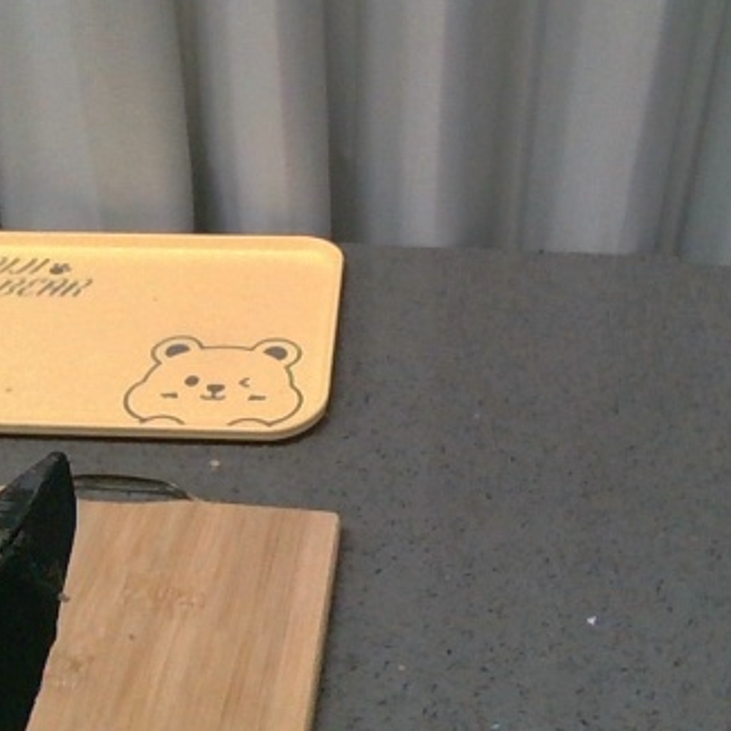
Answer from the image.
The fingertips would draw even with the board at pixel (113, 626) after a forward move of 17.8 centimeters.
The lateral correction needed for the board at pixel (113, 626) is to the left.
